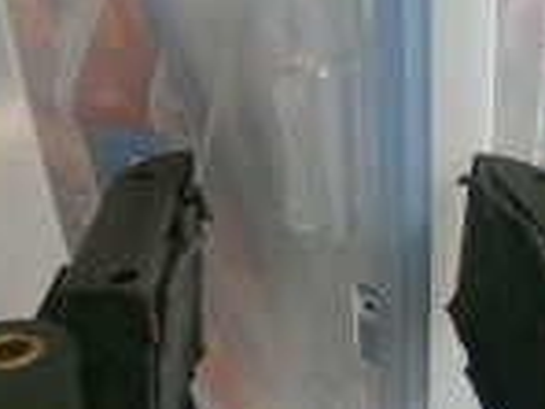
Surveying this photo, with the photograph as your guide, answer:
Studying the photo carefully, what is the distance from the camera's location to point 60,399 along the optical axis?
6.3 centimetres

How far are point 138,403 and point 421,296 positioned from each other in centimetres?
4.0

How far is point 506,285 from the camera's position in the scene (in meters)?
0.09

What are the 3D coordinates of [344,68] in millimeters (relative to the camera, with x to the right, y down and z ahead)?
(8, -15, 89)

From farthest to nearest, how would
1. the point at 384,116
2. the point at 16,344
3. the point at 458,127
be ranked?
the point at 458,127
the point at 384,116
the point at 16,344

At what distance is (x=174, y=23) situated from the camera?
0.10 m

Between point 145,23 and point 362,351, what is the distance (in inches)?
2.06

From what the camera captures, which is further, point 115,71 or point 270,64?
point 115,71

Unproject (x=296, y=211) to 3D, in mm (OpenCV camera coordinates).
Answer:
(3, 1, 99)

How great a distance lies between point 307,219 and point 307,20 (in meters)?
0.02

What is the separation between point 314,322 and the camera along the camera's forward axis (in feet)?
0.35

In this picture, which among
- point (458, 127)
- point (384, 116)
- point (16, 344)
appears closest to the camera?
point (16, 344)

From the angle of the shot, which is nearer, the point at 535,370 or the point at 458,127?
the point at 535,370

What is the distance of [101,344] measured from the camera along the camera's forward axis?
7.5 cm

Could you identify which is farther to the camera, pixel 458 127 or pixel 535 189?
pixel 458 127

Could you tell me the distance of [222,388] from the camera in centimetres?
14.1

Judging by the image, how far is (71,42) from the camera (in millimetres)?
125

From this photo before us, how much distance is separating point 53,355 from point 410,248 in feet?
0.15

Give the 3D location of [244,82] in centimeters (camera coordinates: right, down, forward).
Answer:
(-0.3, -1.5, 9.8)

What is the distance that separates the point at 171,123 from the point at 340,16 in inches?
1.45

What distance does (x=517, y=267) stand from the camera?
3.50 inches

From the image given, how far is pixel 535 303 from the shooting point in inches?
3.30
